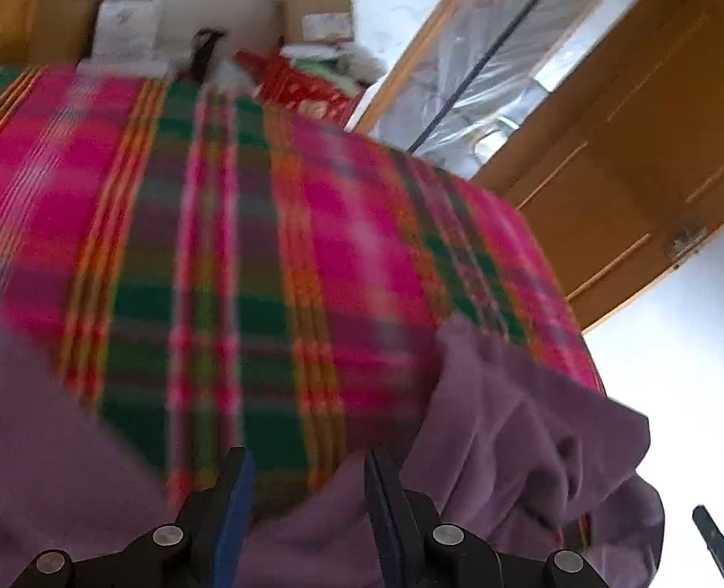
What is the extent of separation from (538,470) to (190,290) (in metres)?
0.267

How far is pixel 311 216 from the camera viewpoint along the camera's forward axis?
0.336 m

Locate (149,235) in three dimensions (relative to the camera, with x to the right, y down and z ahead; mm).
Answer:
(-139, -43, 239)

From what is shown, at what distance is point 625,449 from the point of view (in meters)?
0.301

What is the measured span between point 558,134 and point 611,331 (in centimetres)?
88.4

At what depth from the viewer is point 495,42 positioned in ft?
4.765

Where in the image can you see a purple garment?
(15, 494)

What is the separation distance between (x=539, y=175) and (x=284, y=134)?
1588 millimetres

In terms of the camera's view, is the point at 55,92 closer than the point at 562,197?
Yes

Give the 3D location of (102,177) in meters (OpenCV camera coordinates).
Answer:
(-0.188, -0.096, 0.247)

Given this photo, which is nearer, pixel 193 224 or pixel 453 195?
pixel 193 224

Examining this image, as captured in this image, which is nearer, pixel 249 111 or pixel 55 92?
pixel 55 92

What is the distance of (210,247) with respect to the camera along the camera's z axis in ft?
0.856

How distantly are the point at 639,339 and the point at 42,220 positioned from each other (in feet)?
5.745

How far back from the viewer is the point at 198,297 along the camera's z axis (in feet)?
0.762

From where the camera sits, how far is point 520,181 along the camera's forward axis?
175.9cm

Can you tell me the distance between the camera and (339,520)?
179 millimetres

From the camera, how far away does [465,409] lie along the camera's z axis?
0.230 meters
